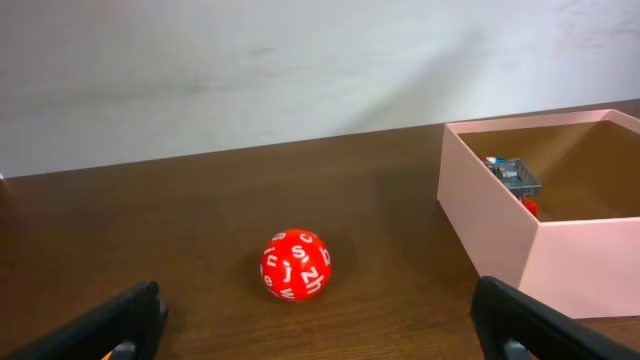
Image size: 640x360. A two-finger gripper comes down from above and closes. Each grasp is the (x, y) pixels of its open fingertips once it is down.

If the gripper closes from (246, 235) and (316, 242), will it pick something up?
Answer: No

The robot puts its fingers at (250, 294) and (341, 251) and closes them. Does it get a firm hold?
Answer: Yes

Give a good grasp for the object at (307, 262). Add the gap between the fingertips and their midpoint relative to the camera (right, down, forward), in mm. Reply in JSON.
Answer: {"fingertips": [[256, 271], [336, 263]], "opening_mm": 73, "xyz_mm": [-23, 78, 292]}

